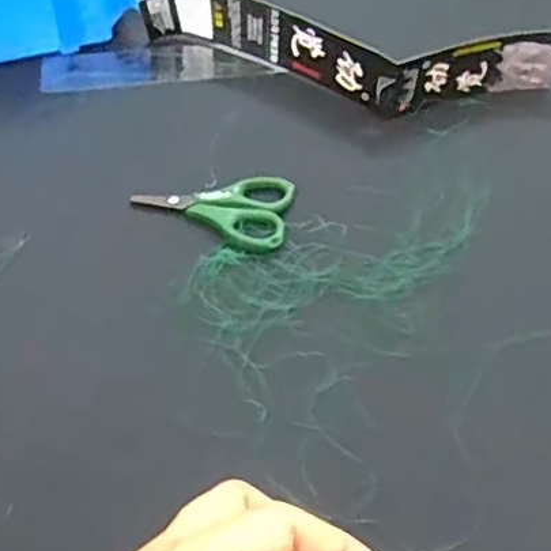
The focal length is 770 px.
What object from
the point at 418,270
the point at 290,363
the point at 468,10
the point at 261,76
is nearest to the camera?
the point at 290,363

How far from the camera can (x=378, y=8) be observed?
89.4 cm

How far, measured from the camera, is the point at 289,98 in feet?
1.864

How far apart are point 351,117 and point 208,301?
20.3 centimetres

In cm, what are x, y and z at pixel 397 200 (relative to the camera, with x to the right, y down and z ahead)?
(7.9, -4.8, 49.1)

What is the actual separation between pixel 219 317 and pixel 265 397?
56 millimetres

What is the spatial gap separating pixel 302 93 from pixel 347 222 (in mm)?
143

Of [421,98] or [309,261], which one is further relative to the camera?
[421,98]

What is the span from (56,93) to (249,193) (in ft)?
0.584

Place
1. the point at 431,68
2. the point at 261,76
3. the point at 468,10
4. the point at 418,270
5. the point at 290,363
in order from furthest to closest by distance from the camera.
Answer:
the point at 468,10, the point at 261,76, the point at 431,68, the point at 418,270, the point at 290,363

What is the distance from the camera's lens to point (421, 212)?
481 mm

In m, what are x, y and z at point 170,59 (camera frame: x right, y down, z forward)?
(-0.081, -0.169, 0.614)

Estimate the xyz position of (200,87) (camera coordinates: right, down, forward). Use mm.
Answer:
(-55, -138, 575)

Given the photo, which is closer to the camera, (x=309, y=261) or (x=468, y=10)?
(x=309, y=261)

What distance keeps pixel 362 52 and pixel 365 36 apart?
39.9cm

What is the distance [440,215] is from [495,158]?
0.242 ft

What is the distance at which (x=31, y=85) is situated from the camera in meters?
0.567

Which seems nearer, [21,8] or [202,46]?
[21,8]

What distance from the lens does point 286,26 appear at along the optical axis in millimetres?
561

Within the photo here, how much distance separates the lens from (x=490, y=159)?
0.515 metres

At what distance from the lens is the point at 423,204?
48.7cm

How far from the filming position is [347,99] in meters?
0.565

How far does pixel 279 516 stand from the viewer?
0.765 ft
